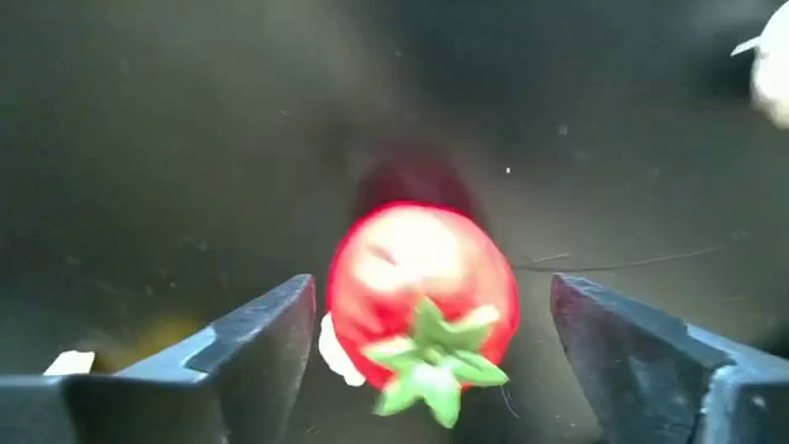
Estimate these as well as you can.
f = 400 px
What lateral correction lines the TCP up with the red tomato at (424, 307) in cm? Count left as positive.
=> 0.4
